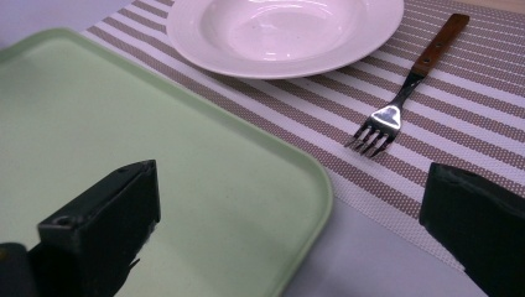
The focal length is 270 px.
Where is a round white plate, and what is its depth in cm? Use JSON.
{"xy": [281, 31], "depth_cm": 26.7}
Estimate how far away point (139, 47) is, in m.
0.289
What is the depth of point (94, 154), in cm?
20.8
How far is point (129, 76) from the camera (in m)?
0.258
